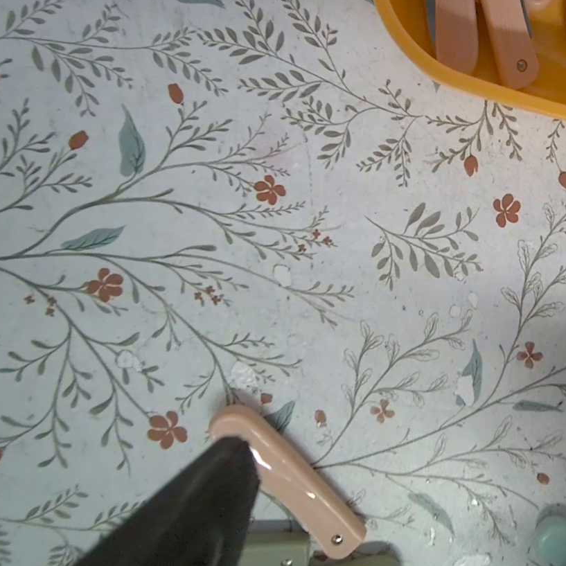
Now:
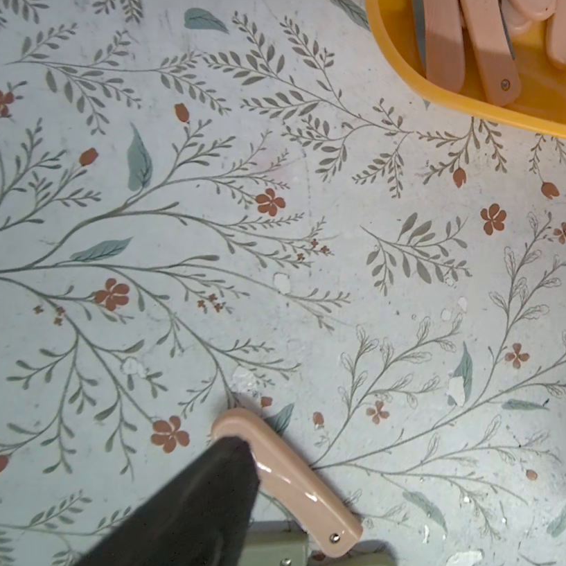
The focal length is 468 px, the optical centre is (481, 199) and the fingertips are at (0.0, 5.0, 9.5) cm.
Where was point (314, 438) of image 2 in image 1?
[316, 436]
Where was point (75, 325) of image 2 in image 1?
[67, 316]
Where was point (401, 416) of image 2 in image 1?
[407, 416]
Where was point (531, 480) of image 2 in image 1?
[542, 484]
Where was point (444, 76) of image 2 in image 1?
[455, 56]
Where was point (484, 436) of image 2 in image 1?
[494, 437]
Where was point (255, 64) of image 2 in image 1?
[253, 42]
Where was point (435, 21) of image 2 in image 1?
out of view
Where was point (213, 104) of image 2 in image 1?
[209, 84]
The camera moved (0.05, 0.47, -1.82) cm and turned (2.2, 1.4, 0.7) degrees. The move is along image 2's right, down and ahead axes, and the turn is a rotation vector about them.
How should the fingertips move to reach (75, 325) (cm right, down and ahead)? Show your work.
Same point in image 1: (67, 316)
Lens distortion: small
With the camera's turn undone = (67, 316) rotated by (-2.2, -1.4, -0.7) degrees = (43, 343)
Parallax in x = 43 − 75 = -32 px
Pixels from centre = 43 − 481 = -438 px
Depth = (focal length × move right − pixels from centre × move ahead) ÷ parallax = (468 × 0.05 − (-438) × (-1.82)) ÷ (-32) = (23.4 − 797.16) ÷ (-32) = -773.76 ÷ (-32) = 24.2 cm
Right of the camera ≈ -21.0 cm
Down from the camera ≈ 6.1 cm
Offset = (right, down, depth) − fingertips = (-21.0, 6.1, 24.2) − (0.0, 5.0, 9.5) = (-21.0, 1.1, 14.7) cm
Between the fingers? no
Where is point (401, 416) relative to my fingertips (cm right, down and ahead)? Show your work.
Same point in image 1: (407, 416)
Lens distortion: small
With the camera's turn undone = (407, 416) rotated by (-2.2, -1.4, -0.7) degrees = (397, 440)
Parallax in y = 440 − 416 = 24 px
Pixels from centre = 440 − 199 = 241 px
Depth = (focal length × move down − pixels from centre × move ahead) ÷ parallax = (468 × 0.47 − 241 × (-1.82)) ÷ 24 = (219.96 − (-438.62)) ÷ 24 = 658.58 ÷ 24 = 27.4 cm
Right of the camera ≈ -4.7 cm
Down from the camera ≈ 12.0 cm
Offset = (right, down, depth) − fingertips = (-4.7, 12.0, 27.4) − (0.0, 5.0, 9.5) = (-4.7, 7.0, 17.9) cm
Between the fingers? no
